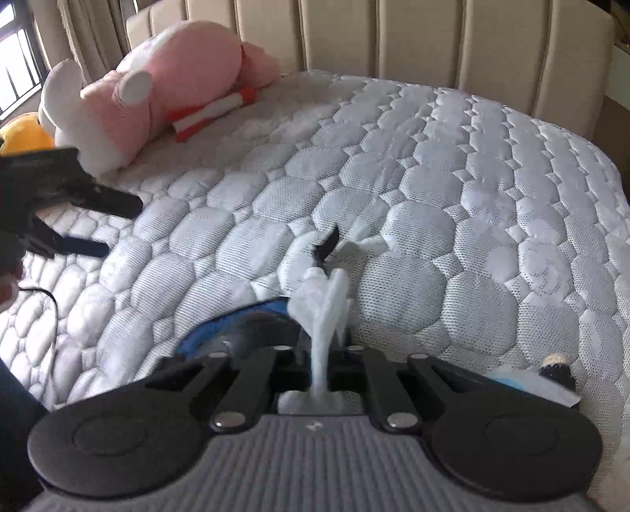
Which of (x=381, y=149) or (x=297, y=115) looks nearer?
(x=381, y=149)

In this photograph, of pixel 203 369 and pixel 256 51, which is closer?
pixel 203 369

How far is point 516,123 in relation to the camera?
1.303 ft

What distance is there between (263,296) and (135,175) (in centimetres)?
33.6

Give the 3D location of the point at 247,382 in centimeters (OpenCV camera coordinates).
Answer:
(-1.8, 3.1, 7.2)

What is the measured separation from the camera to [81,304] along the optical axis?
0.829 ft

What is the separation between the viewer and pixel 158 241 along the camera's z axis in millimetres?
297

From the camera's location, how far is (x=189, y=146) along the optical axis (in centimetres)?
41.8

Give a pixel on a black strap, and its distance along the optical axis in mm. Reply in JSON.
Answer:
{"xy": [326, 245], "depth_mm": 253}

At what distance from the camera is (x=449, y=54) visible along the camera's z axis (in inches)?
17.72

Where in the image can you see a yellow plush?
(23, 130)

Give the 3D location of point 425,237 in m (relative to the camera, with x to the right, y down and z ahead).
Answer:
(0.103, -0.027, 0.261)

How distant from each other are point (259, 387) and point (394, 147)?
36.0 centimetres

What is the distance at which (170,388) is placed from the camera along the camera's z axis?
0.224 ft

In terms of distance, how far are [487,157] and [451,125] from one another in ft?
0.308

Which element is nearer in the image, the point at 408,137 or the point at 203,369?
the point at 203,369

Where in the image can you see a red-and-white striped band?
(212, 110)

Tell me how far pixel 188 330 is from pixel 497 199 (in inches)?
13.60

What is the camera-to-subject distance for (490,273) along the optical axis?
231 mm

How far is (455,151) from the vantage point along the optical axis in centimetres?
34.4

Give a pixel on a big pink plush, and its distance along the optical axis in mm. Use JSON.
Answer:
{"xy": [177, 79], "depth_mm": 368}

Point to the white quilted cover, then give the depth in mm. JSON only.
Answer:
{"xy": [407, 282], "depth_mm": 235}

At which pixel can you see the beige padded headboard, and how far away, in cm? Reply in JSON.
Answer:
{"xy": [393, 35], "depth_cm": 47.0}
